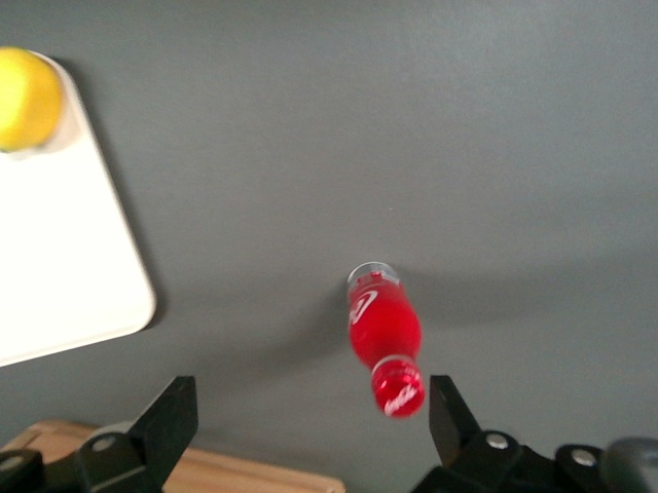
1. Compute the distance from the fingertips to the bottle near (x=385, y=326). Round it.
~11 cm
